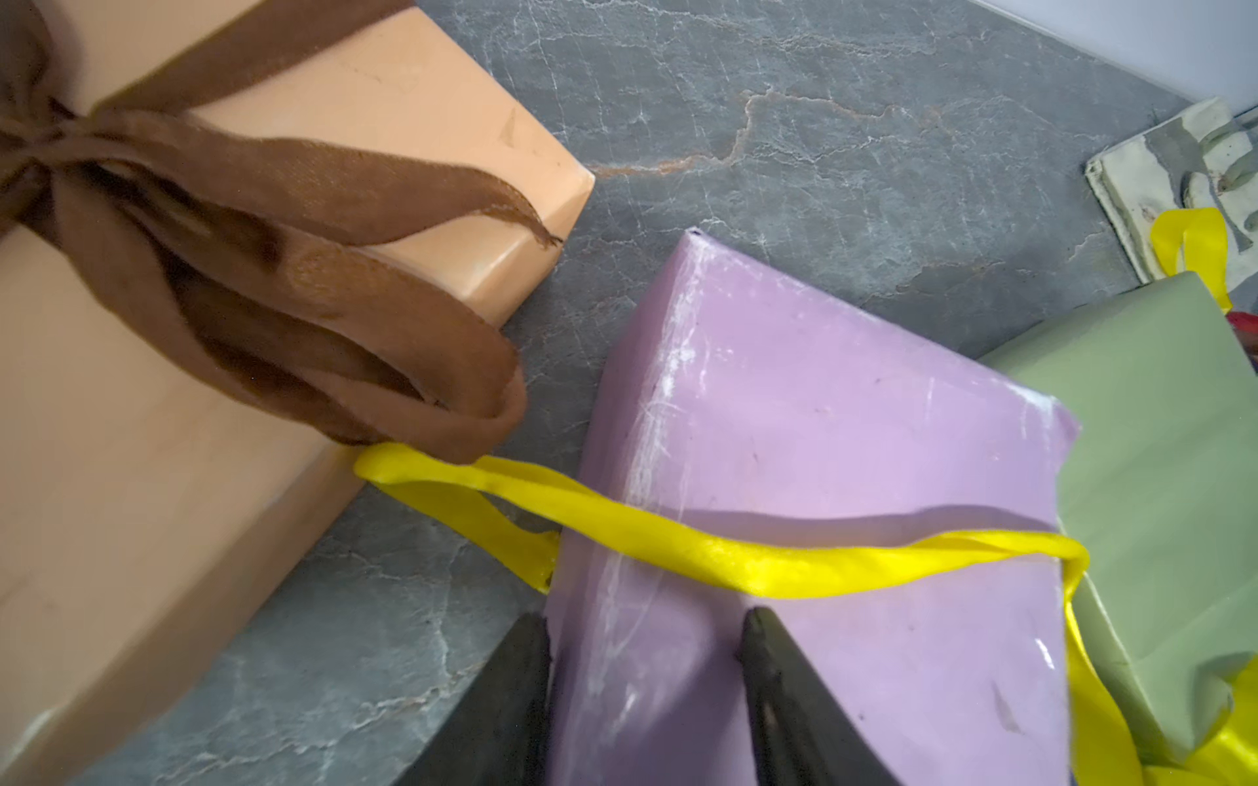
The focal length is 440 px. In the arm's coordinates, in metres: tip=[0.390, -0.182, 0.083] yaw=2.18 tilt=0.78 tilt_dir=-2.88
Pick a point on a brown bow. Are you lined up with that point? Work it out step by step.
Brown bow: pixel (207, 227)
Spot straight below the gripper: (635, 637)
Error right in the picture ≈ -0.088 m
Error up in the picture ≈ 0.075 m
Picture right, in the arm's axes = (cos(yaw), sin(yaw)) = (cos(2.18), sin(2.18)) = (-0.572, 0.820)
Picture up, in the arm's axes = (-sin(yaw), cos(yaw)) = (-0.820, -0.572)
Move = error right · picture right + error up · picture up = -0.088 · (-0.572, 0.820) + 0.075 · (-0.820, -0.572) = (-0.011, -0.115) m
Target = tip + move = (0.390, -0.182) + (-0.011, -0.115) = (0.379, -0.297) m
Length of the move = √((-0.011)² + (-0.115)²) = 0.116 m
Lined up (within 0.02 m)? 0.116 ≥ 0.02, so no
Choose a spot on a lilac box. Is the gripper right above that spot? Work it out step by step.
Lilac box: pixel (788, 424)
Spot straight below the gripper: (635, 637)
Error right in the picture ≈ 0.033 m
Error up in the picture ≈ 0.043 m
Picture right, in the arm's axes = (cos(yaw), sin(yaw)) = (cos(2.18), sin(2.18)) = (-0.572, 0.820)
Picture up, in the arm's axes = (-sin(yaw), cos(yaw)) = (-0.820, -0.572)
Move = error right · picture right + error up · picture up = 0.033 · (-0.572, 0.820) + 0.043 · (-0.820, -0.572) = (-0.054, 0.002) m
Target = tip + move = (0.390, -0.182) + (-0.054, 0.002) = (0.336, -0.180) m
Length of the move = √((-0.054)² + 0.002²) = 0.054 m
Lined up (within 0.02 m)? 0.054 ≥ 0.02, so no
